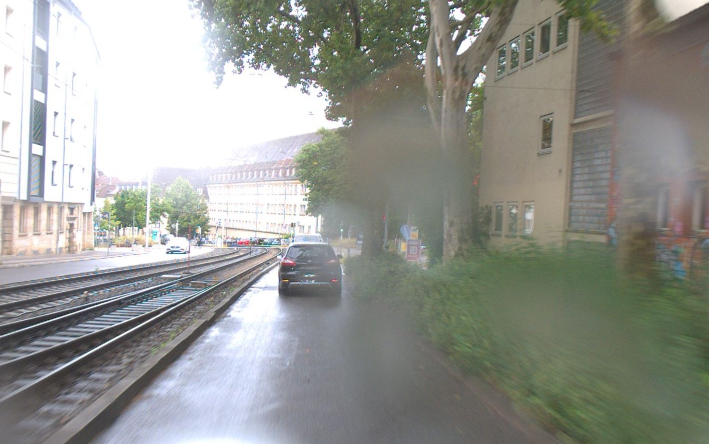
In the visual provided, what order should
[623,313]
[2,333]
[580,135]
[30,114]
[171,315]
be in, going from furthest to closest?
[30,114] > [580,135] > [171,315] > [2,333] > [623,313]

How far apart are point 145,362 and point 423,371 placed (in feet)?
11.0

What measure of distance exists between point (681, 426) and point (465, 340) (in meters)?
3.69

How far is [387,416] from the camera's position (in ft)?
23.4

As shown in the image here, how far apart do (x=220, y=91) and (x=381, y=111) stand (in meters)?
10.4

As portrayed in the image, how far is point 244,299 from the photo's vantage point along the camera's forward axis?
70.0 ft

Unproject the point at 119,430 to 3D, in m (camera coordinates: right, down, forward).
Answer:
(-1.91, 1.62, 6.40)

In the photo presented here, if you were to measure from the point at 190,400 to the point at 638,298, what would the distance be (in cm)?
422

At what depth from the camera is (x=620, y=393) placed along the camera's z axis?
482 centimetres

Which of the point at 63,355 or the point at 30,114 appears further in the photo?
the point at 30,114

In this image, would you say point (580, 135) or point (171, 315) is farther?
point (580, 135)

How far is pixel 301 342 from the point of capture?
1249cm

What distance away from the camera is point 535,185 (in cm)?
2822

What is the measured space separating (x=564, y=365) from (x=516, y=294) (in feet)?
5.72

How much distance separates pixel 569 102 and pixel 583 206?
10.7 ft

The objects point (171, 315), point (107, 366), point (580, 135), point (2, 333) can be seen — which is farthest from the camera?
point (580, 135)

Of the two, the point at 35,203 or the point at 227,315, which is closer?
the point at 227,315

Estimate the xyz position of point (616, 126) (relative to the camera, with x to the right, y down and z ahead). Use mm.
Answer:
(5643, -1962, 17614)

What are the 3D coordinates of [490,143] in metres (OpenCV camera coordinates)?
(5.55, -3.03, 33.04)

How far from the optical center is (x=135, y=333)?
1242 centimetres

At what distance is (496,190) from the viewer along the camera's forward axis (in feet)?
106

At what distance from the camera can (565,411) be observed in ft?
18.5

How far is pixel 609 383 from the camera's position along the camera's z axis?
5.48 m
